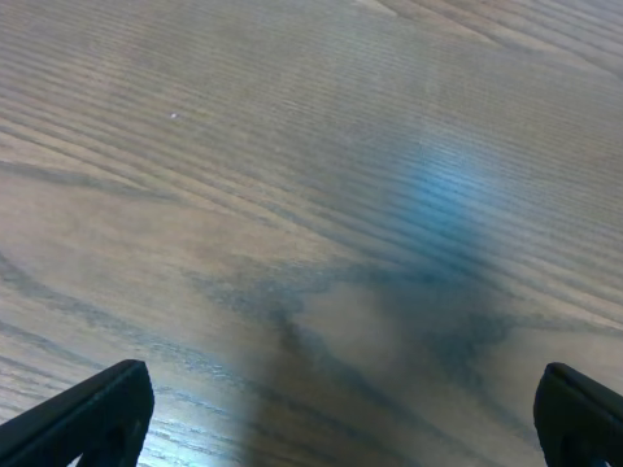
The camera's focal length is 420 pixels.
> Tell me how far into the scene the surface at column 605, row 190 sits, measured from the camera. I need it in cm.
Roughly 23.6 centimeters from the viewpoint.
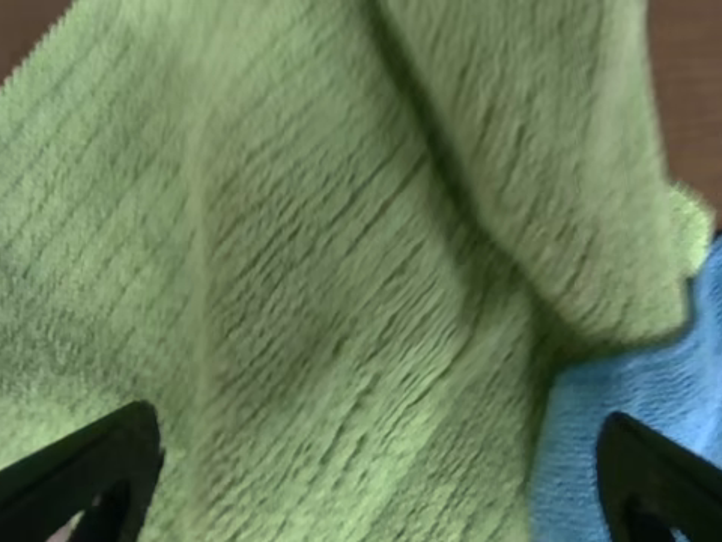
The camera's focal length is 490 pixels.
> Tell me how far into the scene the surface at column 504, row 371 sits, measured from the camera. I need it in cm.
Roughly 15.2 centimeters from the viewpoint.
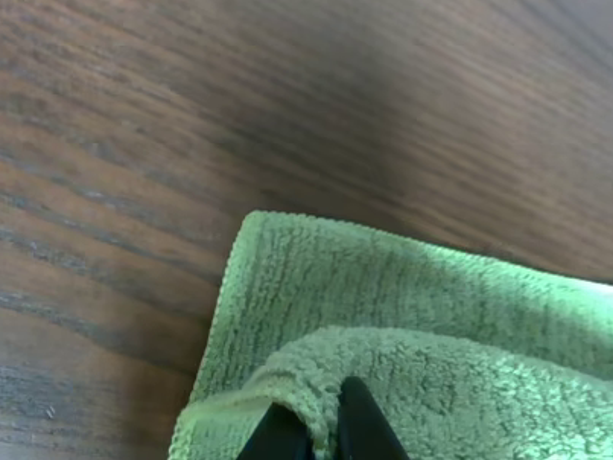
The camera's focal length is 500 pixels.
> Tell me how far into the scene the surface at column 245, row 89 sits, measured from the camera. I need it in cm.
Roughly 16.4 centimeters from the viewpoint.
